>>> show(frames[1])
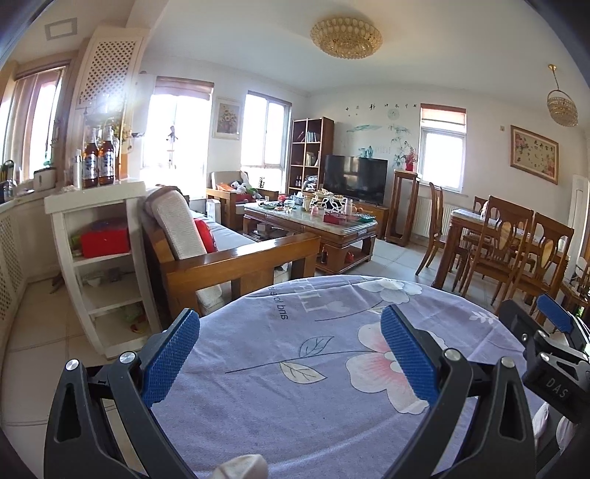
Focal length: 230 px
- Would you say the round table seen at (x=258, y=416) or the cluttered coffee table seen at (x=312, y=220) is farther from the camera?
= cluttered coffee table
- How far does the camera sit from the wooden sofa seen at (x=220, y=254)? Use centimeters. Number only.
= 90
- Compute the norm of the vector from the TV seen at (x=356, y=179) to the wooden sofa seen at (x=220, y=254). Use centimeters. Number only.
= 313
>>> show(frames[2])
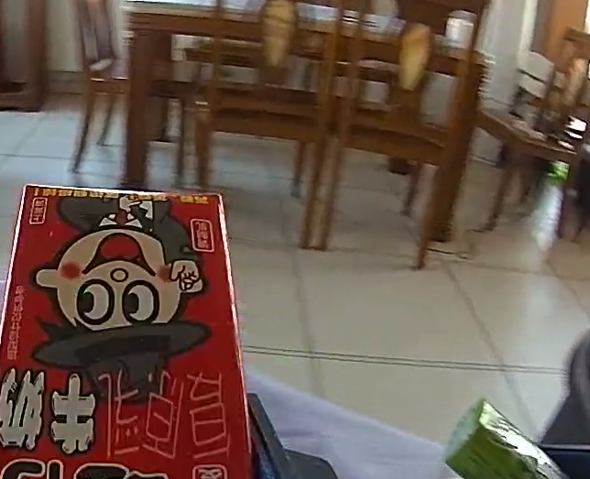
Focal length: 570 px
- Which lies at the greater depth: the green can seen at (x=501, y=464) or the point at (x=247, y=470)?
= green can seen at (x=501, y=464)
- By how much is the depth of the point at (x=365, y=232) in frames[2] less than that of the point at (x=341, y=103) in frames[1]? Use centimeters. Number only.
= 143
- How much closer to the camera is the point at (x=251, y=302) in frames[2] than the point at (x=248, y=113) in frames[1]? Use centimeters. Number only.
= 174
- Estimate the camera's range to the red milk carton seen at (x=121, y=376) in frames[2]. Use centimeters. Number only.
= 9
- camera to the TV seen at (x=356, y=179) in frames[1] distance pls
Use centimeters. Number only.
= 347
